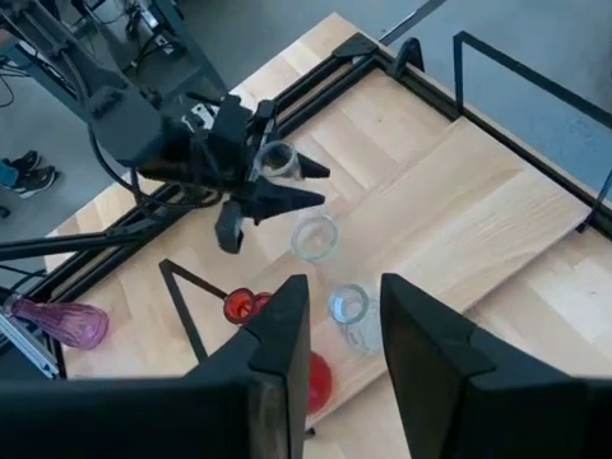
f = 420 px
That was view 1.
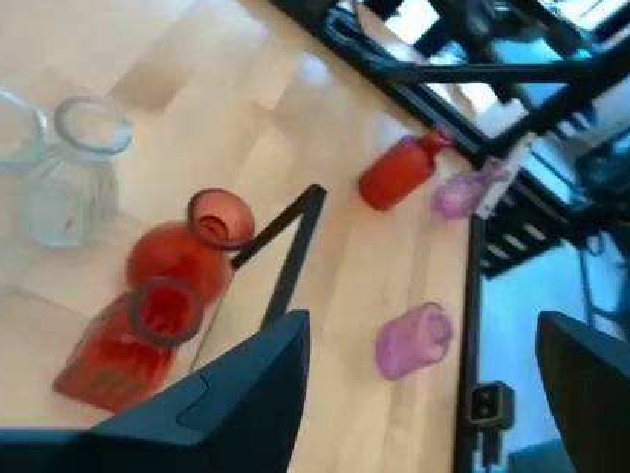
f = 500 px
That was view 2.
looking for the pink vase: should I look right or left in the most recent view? Right
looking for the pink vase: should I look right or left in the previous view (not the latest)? Left
